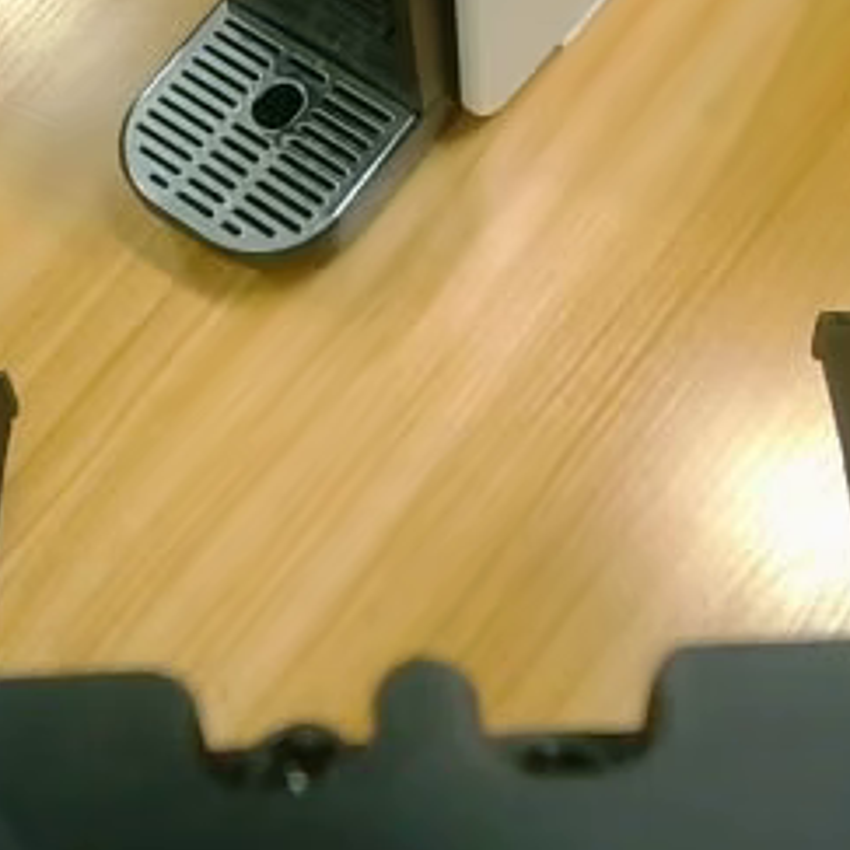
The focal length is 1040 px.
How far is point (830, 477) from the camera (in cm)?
32.0
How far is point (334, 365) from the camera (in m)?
0.341
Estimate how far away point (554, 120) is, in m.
0.361
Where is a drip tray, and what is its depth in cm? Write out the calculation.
Position in the image: (260, 145)
Opposite edges: (206, 241), (316, 58)
Span in the image = sqrt((316 - 206)**2 + (241 - 58)**2) = 214 px
True span ~ 7.3 cm
Distance = focal length * true span / span in the image = 1040 * 7.3 / 214 = 35.5 cm
